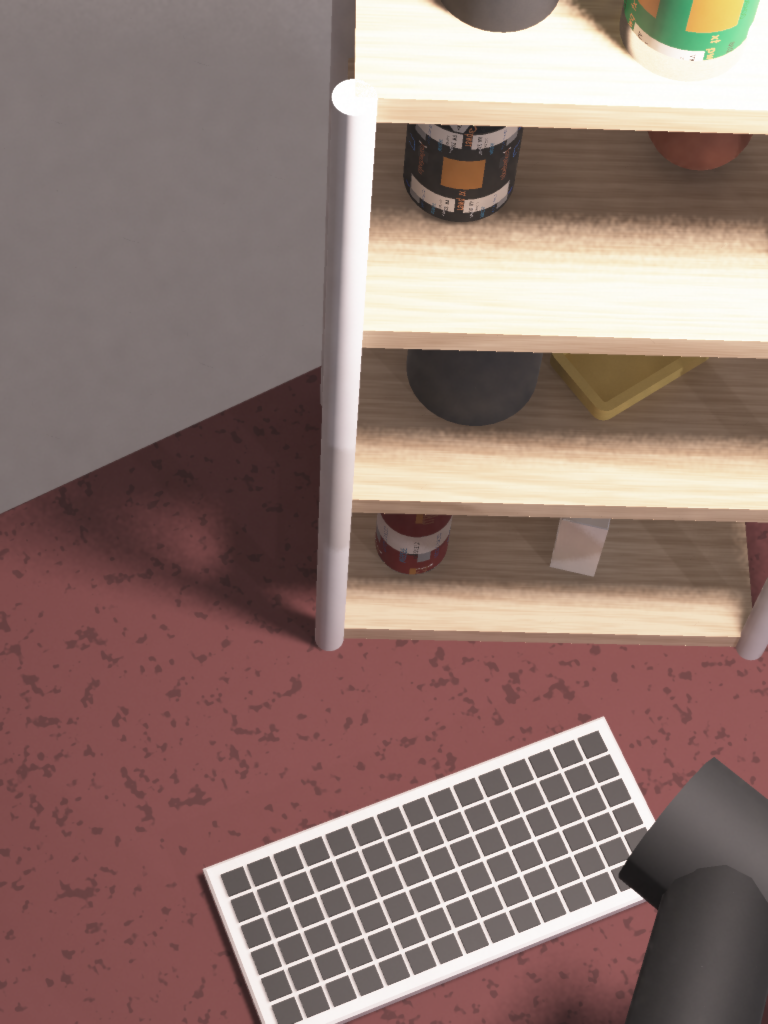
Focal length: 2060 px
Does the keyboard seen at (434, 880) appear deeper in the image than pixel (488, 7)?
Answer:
yes
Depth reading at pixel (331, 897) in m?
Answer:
approx. 1.38 m
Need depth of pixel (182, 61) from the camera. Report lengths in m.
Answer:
approx. 2.65 m
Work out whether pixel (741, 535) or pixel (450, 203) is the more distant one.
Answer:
pixel (741, 535)
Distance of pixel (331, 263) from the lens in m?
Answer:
approx. 1.05 m
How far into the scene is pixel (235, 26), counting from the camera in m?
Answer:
approx. 2.68 m
